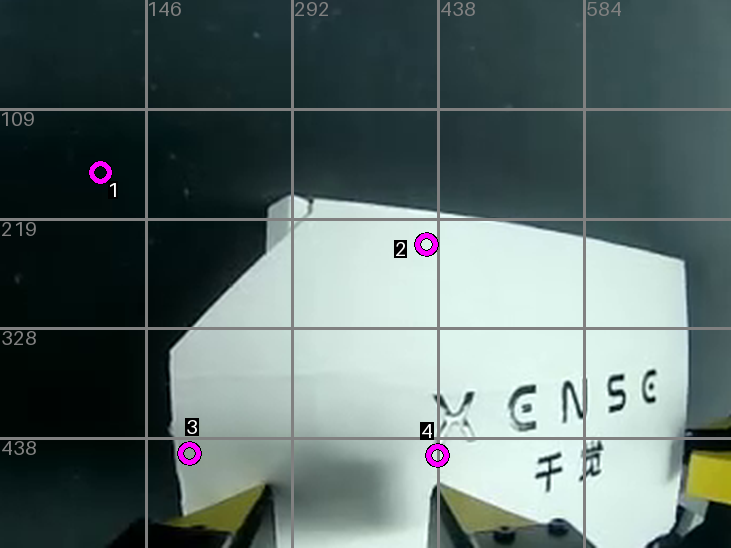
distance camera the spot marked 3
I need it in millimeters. 109 millimetres
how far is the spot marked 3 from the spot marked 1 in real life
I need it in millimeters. 96 millimetres
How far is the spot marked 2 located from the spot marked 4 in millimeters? 66 millimetres
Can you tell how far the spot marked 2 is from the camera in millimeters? 137 millimetres
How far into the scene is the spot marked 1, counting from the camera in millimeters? 129 millimetres
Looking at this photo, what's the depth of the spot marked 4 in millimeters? 130 millimetres
